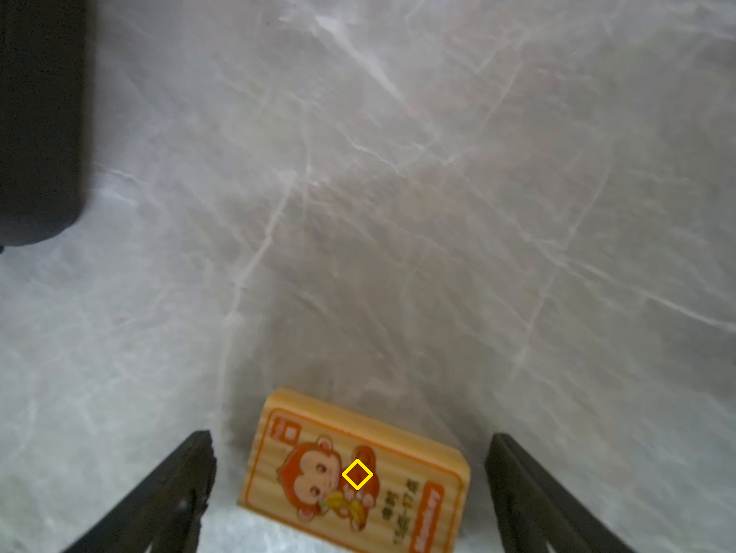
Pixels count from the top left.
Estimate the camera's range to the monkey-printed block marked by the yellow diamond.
It's 0.089 m away.
